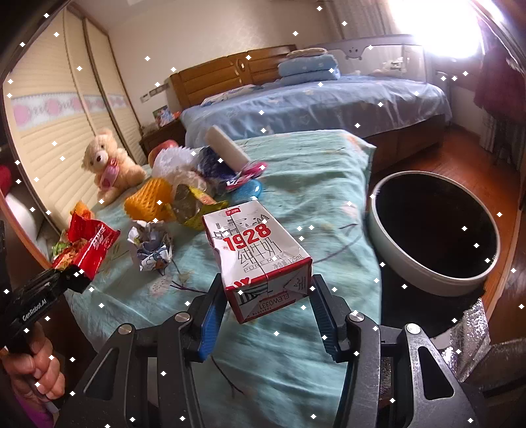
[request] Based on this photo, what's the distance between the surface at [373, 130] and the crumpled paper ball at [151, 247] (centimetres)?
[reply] approximately 93.7 cm
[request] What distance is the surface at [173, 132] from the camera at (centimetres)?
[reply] approximately 191.9 cm
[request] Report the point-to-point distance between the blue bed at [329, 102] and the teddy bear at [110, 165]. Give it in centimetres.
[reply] approximately 75.7 cm
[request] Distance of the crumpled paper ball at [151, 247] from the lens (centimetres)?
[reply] approximately 19.7 cm
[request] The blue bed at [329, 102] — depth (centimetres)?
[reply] approximately 62.8 cm
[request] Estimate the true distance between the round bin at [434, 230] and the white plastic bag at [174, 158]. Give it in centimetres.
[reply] approximately 45.5 cm
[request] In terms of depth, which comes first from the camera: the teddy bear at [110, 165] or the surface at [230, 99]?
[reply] the teddy bear at [110, 165]
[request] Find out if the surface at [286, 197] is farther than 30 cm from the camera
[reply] no
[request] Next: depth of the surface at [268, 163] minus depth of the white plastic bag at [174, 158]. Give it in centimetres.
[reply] approximately 4.9 cm
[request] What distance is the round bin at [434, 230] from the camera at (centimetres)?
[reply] approximately 26.5 cm
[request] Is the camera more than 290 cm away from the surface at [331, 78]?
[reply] no
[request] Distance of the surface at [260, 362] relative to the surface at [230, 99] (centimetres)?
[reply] approximately 208.2 cm
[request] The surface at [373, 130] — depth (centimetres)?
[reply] approximately 74.6 cm
